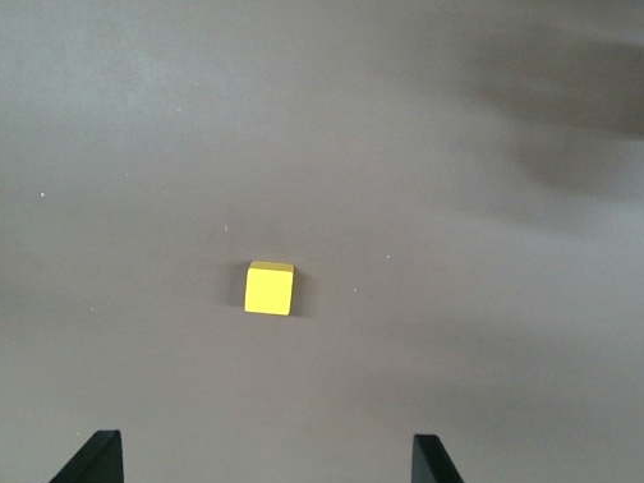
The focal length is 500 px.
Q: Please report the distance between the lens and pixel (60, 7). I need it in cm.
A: 55.0 cm.
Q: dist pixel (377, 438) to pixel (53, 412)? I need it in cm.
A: 42.0 cm.
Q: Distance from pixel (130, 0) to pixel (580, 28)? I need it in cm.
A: 49.3 cm.
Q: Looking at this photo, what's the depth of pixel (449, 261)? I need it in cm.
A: 58.9 cm.
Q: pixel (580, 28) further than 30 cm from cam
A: Yes.
